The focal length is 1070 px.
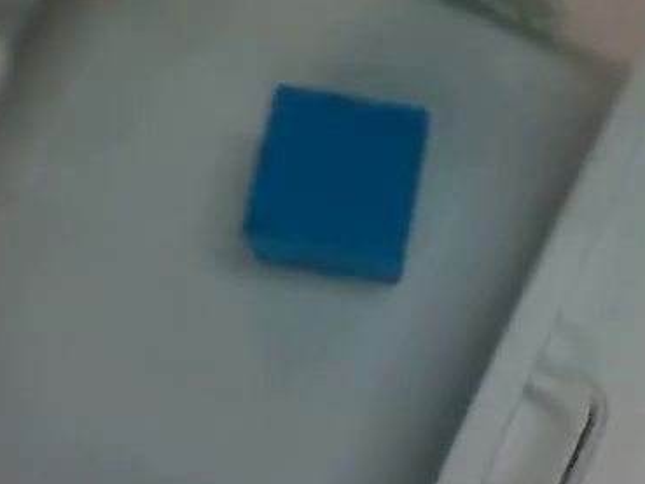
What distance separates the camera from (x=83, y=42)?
1.377 ft

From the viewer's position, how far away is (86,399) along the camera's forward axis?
38.9cm

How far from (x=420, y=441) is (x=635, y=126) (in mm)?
126

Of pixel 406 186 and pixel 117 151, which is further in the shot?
pixel 117 151

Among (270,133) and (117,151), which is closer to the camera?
(270,133)

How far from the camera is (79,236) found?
405mm

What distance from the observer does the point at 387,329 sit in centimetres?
37.2

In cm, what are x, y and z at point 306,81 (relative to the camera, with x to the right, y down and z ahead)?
(-0.6, -6.0, 40.3)

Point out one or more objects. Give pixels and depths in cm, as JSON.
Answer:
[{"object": "blue block", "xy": [339, 182], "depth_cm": 32.5}]

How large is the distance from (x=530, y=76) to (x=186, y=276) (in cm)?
14.5

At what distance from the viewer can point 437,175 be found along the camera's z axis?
38.3 cm

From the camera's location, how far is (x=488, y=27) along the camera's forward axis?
394 millimetres

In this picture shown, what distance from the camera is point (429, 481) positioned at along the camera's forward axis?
1.171 feet

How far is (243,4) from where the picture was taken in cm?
41.6

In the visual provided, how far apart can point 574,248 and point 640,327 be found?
0.047 meters

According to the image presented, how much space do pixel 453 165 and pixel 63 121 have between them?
148 millimetres

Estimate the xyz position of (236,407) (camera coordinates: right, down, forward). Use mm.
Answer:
(-30, 58, 377)

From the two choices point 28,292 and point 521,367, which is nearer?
point 521,367
